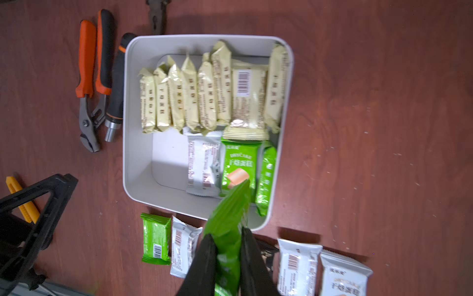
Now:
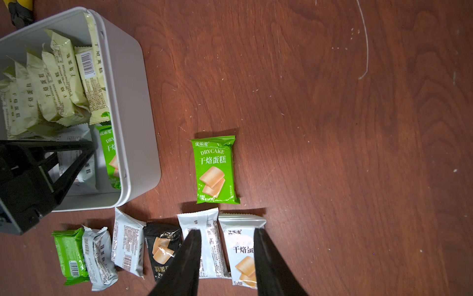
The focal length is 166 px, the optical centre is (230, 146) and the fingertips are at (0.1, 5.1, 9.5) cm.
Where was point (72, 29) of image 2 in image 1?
[243, 46]
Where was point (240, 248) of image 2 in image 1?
[338, 285]
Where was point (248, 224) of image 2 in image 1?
[354, 270]
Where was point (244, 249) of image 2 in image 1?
[342, 288]
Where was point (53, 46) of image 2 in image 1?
[215, 56]
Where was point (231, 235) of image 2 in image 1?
[332, 273]
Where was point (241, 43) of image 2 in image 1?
[399, 105]
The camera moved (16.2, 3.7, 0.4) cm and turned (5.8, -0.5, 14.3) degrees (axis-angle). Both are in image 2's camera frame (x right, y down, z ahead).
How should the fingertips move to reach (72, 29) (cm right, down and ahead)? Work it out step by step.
In image 1: (243, 46)
Lens distortion: small
Without the rotation = (243, 46) rotated by (-5.8, 0.5, -14.3) degrees = (222, 67)
Shift in x = 222 − 72 = 150 px
Pixels from centre = 222 − 230 = -8 px
Depth = (focal length × move right − pixels from centre × move ahead) ÷ shift = (166 × 16.2 − (-8) × 0.4) ÷ 150 = (2689.2 − (-3.2)) ÷ 150 = 2692.4 ÷ 150 = 17.9 cm
Right of the camera ≈ -17.1 cm
Down from the camera ≈ -11.8 cm
Offset = (right, down, depth) − fingertips = (-17.1, -11.8, 17.9) − (0.1, 5.1, 9.5) = (-17.2, -16.9, 8.4) cm
If I closed now, would that point be between the fingertips? no
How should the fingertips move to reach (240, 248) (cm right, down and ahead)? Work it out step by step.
In image 1: (338, 285)
Lens distortion: small
Without the rotation = (338, 285) rotated by (-5.8, 0.5, -14.3) degrees = (386, 282)
Shift in x = 386 − 240 = 146 px
Pixels from centre = 386 − 230 = 156 px
Depth = (focal length × move right − pixels from centre × move ahead) ÷ shift = (166 × 16.2 − 156 × 0.4) ÷ 146 = (2689.2 − 62.4) ÷ 146 = 2626.8 ÷ 146 = 18.0 cm
Right of the camera ≈ 1.1 cm
Down from the camera ≈ 10.3 cm
Offset = (right, down, depth) − fingertips = (1.1, 10.3, 18.0) − (0.1, 5.1, 9.5) = (1.0, 5.2, 8.5) cm
If I closed now, would that point be between the fingertips? no
